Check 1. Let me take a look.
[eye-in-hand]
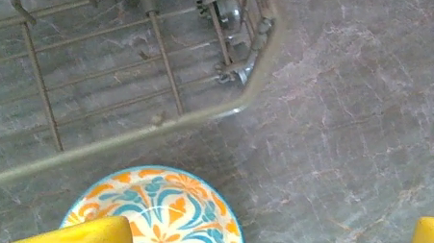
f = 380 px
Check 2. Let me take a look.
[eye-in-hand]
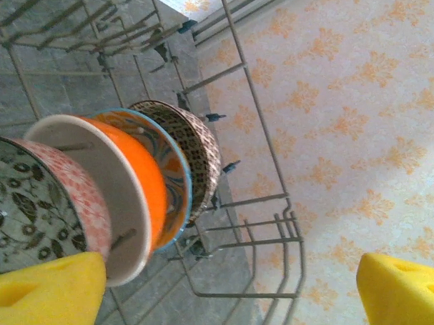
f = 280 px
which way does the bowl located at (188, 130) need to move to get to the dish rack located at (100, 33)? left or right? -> left
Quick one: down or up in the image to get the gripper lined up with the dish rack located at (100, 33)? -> up
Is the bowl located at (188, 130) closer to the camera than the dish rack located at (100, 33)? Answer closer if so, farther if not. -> closer
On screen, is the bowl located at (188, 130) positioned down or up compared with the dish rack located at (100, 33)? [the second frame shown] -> down
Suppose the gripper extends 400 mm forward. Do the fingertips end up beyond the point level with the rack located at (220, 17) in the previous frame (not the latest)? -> yes
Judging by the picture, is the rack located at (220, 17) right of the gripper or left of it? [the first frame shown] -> left
